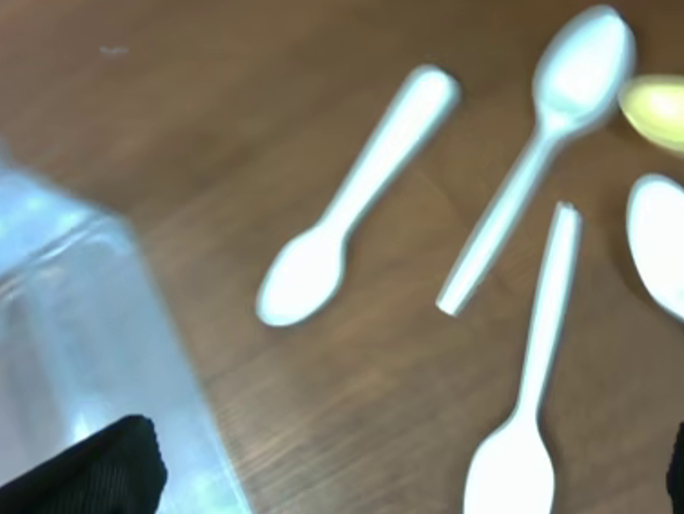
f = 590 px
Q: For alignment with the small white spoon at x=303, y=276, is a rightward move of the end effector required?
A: no
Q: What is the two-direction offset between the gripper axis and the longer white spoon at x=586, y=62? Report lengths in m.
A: right 0.087 metres and up 0.025 metres
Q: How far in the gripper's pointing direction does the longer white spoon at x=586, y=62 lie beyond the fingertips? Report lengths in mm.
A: 238 millimetres
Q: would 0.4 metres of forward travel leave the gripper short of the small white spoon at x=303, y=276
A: no
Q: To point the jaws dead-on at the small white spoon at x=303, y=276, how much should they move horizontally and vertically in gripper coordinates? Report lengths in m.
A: left 0.059 metres and down 0.080 metres
